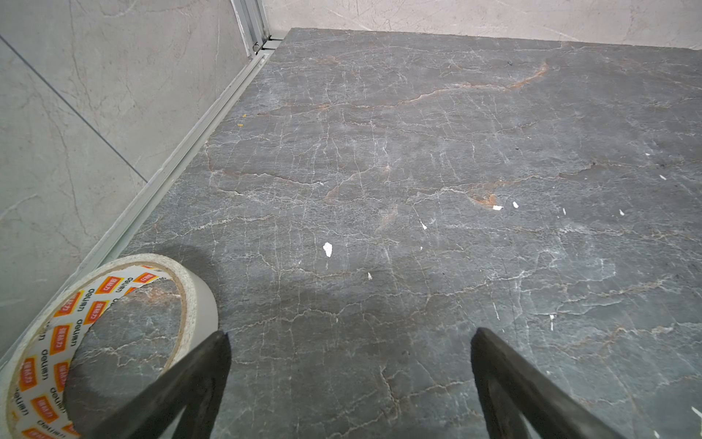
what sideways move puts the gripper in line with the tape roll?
14.9 centimeters left
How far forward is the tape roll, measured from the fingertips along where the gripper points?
4.7 centimeters
